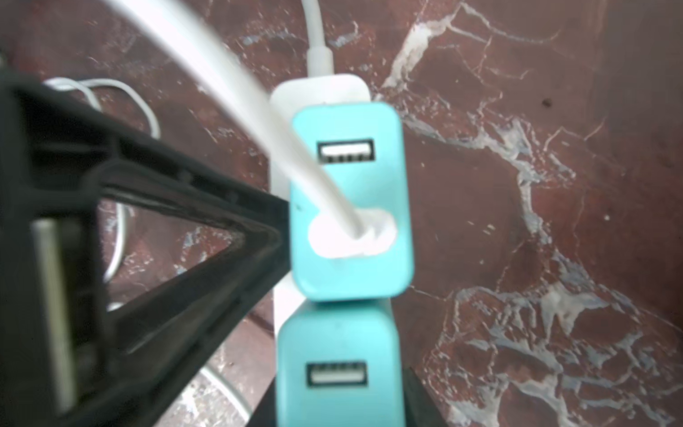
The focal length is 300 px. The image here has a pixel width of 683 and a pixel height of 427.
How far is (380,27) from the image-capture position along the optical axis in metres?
0.145

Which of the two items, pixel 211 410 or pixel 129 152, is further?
pixel 211 410

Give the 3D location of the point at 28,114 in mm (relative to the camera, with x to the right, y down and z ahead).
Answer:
(-47, -14, 45)

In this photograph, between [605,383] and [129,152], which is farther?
[605,383]

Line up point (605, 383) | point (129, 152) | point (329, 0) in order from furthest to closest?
1. point (329, 0)
2. point (605, 383)
3. point (129, 152)

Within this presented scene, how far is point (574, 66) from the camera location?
0.133 m

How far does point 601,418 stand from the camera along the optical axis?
0.386ft

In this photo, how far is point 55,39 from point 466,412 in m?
0.268

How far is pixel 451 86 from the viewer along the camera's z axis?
13.8 cm

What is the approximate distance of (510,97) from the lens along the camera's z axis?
0.134m

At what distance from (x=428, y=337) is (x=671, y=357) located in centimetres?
9.2

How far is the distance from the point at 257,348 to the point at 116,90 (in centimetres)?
14.2

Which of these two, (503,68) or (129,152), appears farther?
(503,68)

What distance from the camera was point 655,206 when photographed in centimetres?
12.3

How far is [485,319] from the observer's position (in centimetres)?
12.6

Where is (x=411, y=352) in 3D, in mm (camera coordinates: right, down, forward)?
(29, 54, 128)

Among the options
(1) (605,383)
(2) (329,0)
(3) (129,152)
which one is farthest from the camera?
(2) (329,0)

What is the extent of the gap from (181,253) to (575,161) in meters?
0.180

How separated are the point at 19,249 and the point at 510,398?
0.153 m

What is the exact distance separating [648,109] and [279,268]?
0.163 meters

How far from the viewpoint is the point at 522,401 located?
12.1 cm

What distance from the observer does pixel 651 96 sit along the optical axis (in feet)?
0.419

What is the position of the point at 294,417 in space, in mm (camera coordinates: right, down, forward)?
(-9, 38, 61)
